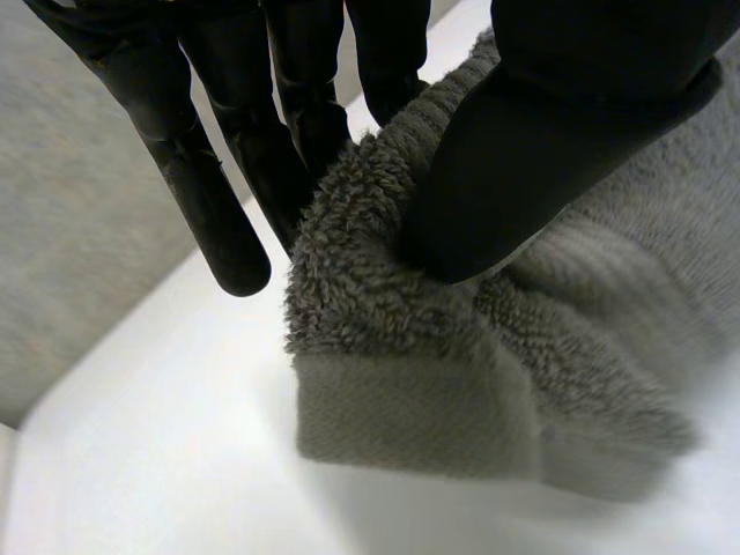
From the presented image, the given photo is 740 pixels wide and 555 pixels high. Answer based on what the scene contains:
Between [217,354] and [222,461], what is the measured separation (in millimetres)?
120

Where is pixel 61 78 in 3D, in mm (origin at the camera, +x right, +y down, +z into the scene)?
(-349, -230, 508)

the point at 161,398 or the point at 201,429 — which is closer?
the point at 201,429

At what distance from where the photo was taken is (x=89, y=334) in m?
0.585

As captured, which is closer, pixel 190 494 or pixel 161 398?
pixel 190 494

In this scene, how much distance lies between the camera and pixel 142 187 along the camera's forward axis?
1.902 feet

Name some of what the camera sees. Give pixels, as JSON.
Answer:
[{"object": "towel", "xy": [463, 382]}]

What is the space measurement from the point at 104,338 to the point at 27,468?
17.7 cm

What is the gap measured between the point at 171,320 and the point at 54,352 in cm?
18.8

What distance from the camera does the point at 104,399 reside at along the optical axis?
0.471 meters

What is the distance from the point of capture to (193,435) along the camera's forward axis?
348 mm

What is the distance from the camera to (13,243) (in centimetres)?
52.0

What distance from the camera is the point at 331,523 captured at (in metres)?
0.235

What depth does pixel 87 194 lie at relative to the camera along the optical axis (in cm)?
54.8

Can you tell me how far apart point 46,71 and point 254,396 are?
450 millimetres

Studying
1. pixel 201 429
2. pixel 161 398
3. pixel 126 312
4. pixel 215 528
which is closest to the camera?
pixel 215 528

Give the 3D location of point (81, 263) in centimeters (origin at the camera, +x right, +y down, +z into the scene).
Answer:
(-36.1, -2.3, 56.2)

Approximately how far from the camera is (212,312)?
0.472m
